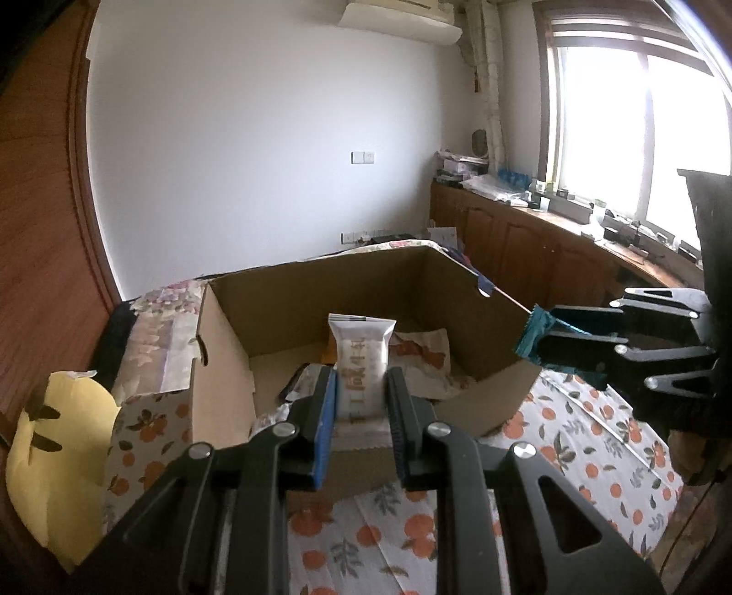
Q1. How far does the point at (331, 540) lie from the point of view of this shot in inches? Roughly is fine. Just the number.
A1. 7

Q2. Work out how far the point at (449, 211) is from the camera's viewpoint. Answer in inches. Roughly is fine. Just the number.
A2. 78

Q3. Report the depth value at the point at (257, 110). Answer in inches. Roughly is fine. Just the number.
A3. 54

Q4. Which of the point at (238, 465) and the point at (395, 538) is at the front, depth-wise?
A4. point at (238, 465)

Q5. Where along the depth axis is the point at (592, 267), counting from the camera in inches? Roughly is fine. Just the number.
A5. 40

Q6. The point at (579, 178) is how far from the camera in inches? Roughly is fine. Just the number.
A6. 53

